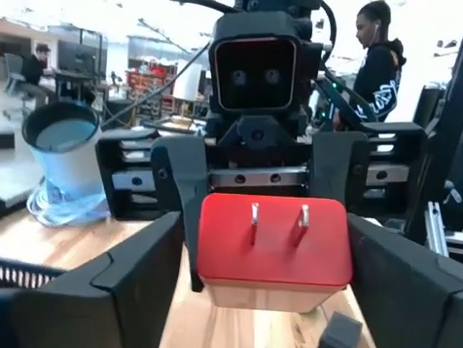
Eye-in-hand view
> The red plug at pixel (275, 263) — how wide is it in reality? Report lengths in m. Leave out the unit.
0.045
